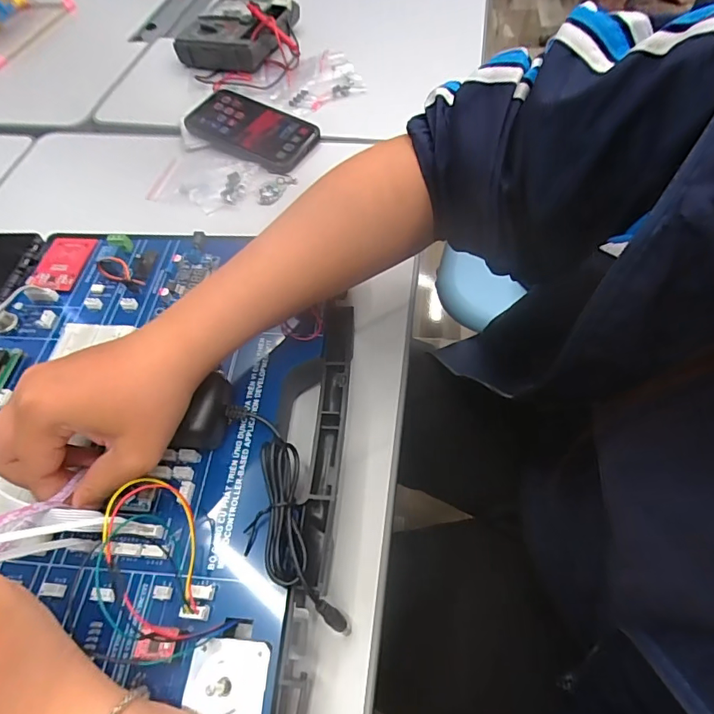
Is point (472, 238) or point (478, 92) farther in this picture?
point (472, 238)

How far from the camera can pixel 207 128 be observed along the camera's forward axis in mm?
537

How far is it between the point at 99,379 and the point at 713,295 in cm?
27.9

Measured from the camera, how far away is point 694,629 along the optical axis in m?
0.188

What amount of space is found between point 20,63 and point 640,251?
0.867 meters

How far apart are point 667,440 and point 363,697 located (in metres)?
0.216

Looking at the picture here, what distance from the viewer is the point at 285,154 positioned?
20.44 inches

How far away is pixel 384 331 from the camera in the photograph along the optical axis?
398 mm

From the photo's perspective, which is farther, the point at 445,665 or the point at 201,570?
the point at 445,665

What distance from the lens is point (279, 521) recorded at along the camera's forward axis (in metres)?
0.274

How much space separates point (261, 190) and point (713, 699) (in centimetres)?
50.6

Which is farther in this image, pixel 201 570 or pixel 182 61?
pixel 182 61

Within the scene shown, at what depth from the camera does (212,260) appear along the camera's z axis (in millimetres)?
407

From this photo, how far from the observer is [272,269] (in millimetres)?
284

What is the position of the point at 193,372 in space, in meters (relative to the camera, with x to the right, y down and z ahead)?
(-0.093, 0.009, 0.264)

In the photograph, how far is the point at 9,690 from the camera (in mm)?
183

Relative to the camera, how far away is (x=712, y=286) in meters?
0.176

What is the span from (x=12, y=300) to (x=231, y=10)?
1.670 ft

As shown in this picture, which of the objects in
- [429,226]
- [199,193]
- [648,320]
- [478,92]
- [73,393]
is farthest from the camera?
[199,193]

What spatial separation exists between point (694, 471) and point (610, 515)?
53 mm

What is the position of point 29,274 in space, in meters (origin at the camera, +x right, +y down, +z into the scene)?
(-0.281, -0.071, 0.400)

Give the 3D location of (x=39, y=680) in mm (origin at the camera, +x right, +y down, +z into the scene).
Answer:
(-131, 133, 192)

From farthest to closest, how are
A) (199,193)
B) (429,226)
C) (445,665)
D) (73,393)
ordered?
(199,193), (445,665), (429,226), (73,393)
